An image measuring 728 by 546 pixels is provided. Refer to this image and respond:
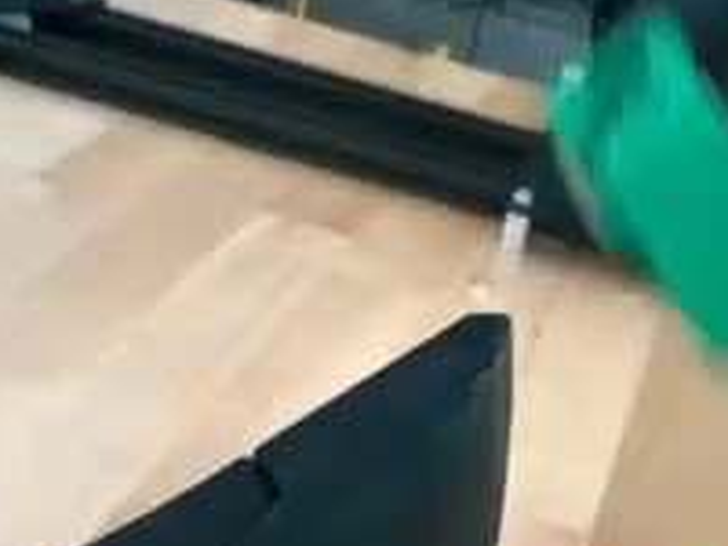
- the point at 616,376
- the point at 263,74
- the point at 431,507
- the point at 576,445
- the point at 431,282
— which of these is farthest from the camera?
the point at 263,74

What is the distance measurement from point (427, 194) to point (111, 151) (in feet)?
0.49

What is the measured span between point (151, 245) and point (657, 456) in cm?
22.9

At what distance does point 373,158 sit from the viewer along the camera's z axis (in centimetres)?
59.5

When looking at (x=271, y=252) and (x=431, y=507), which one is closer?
(x=431, y=507)

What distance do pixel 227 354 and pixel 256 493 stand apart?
0.40 metres

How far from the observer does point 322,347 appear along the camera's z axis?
479 millimetres

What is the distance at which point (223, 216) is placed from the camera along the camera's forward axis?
55.4cm

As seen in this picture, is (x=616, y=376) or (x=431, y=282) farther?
(x=431, y=282)

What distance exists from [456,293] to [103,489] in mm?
178

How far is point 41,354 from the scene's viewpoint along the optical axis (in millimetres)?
458

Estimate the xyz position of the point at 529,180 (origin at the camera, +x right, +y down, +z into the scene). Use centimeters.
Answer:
(8.1, -4.5, 57.2)

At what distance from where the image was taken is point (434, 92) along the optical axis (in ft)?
2.25

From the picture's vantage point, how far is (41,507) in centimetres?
39.7

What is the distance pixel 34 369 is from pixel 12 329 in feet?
0.09

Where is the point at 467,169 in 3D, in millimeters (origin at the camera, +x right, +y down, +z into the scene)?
(52, -52, 591)

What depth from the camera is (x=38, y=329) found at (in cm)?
47.2

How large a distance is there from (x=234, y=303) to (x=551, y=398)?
0.436 feet

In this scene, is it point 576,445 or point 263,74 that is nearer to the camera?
point 576,445

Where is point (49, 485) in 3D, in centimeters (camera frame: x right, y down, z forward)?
(-9.4, 6.5, 40.5)

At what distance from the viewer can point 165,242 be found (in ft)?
1.74

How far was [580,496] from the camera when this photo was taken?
1.380ft

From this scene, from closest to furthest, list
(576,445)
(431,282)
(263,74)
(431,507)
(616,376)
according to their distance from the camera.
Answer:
(431,507), (576,445), (616,376), (431,282), (263,74)
